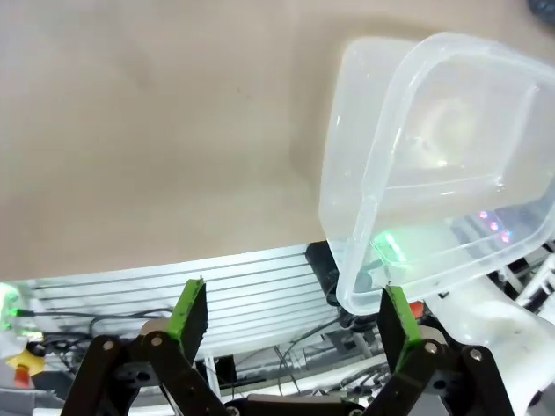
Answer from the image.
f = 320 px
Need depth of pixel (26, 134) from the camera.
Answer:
It's about 0.172 m away.
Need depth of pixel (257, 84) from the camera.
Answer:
It's about 0.207 m away.
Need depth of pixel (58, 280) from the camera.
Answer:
It's about 0.424 m away.
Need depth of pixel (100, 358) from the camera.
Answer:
It's about 0.084 m away.
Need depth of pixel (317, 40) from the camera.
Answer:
It's about 0.198 m away.
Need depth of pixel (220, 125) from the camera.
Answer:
It's about 0.218 m away.
